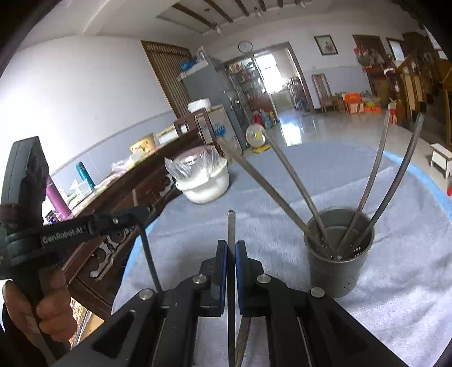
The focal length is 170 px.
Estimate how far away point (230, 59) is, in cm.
333.1
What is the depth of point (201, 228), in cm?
43.5
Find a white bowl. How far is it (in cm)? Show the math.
Location: (211, 190)
Edge pixels: (185, 195), (229, 175)
Apparent size = √((229 − 185)² + (195 − 175)²) = 48 px
True size ≈ 14.9 cm
Depth = focal length × true size / apparent size = 170 × 14.9 / 48 = 52.8 cm
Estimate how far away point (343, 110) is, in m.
3.030
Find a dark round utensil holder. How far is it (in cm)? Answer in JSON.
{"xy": [338, 277], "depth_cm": 14.3}
